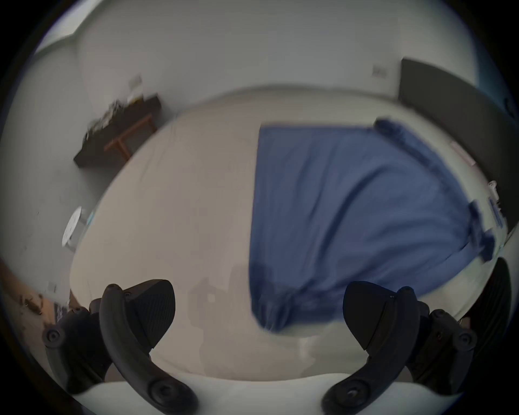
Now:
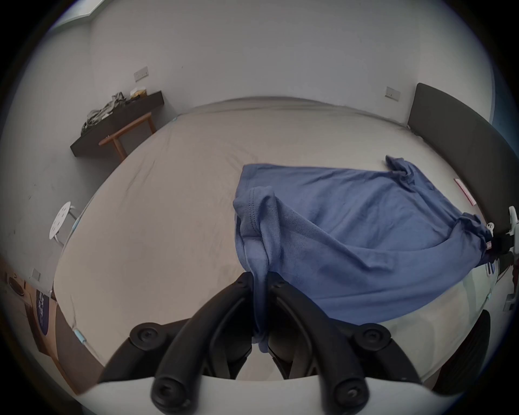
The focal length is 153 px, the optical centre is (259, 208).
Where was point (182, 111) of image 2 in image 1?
[180, 109]
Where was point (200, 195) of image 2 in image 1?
[214, 160]
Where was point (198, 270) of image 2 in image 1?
[220, 214]
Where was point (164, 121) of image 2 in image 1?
[163, 121]
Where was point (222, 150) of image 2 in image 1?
[227, 128]
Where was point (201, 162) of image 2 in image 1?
[210, 139]
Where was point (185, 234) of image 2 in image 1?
[203, 189]
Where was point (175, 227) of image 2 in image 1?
[193, 187]
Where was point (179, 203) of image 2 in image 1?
[195, 170]
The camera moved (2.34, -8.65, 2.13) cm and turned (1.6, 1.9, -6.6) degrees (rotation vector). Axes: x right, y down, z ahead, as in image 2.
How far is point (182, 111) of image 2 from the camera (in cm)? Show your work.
Match in image 1: (180, 109)
Lens distortion: too large to triangulate
Estimated depth ~ 107.6 cm
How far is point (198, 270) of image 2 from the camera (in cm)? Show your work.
Match in image 1: (220, 214)
Lens distortion: too large to triangulate
Estimated depth ~ 21.0 cm
